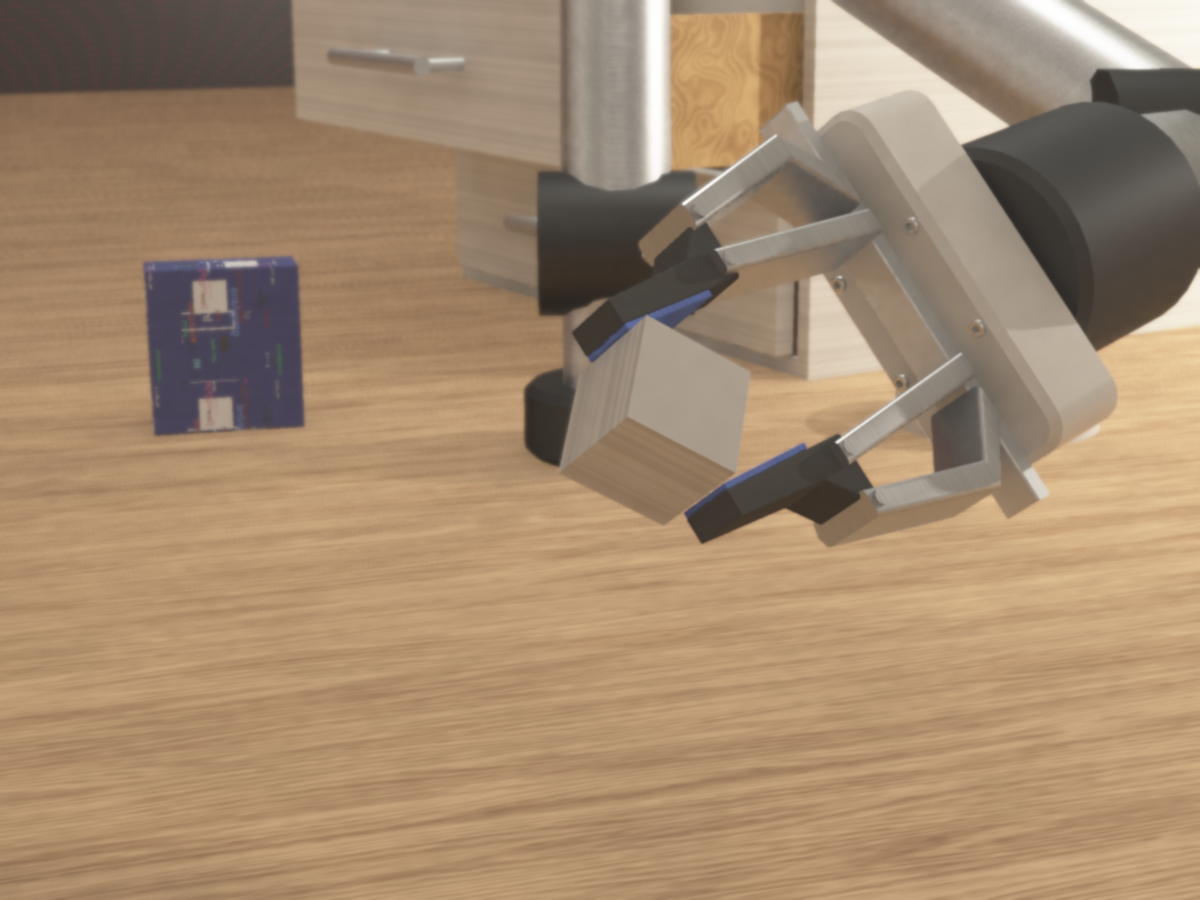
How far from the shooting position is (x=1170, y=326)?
1.28 m

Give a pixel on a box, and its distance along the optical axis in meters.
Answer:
(224, 344), 1.013 meters

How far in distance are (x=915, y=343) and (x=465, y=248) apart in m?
0.91

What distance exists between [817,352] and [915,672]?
468 mm

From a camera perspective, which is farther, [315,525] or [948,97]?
[948,97]

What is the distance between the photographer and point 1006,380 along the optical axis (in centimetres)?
55.8

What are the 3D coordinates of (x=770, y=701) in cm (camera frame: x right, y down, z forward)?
(5.6, 8.3, 66.4)

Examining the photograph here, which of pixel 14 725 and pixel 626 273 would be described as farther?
pixel 626 273

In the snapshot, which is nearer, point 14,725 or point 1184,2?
point 14,725

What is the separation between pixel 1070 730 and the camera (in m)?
0.64

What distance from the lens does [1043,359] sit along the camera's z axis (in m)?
0.56

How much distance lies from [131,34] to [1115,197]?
2852 mm

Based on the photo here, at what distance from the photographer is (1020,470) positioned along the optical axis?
21.95 inches

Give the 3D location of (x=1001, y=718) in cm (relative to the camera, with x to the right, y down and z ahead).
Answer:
(12.9, 8.6, 64.9)

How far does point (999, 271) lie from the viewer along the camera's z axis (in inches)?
22.30

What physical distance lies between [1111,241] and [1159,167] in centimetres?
4.2

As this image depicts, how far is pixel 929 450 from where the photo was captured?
0.98 m

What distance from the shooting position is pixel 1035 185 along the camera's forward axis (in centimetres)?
57.4
